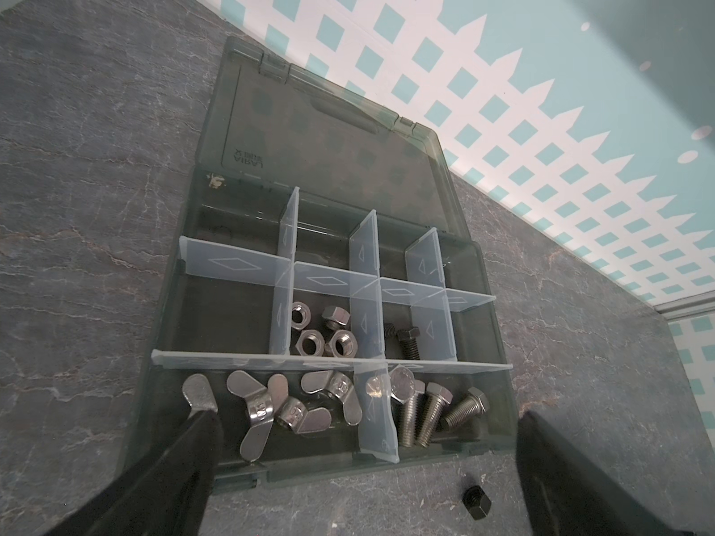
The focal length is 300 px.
How far away does the point at (594,207) sit from the point where this was shot? Measure in cm. A rough figure will do. Spell it out.
Fifty-two centimetres
Given the point at (265,290) and the point at (233,435), return the one closer to the camera.
The point at (233,435)
Is it the case that the point at (701,425) is closer to the camera than the organizer box at (220,313)? Write 1 for yes and 0 for no.
0
From where this photo was taken, how far away is the point at (132,483)? Measure in cm. A rough figure will do. Spell it out.
Seven centimetres
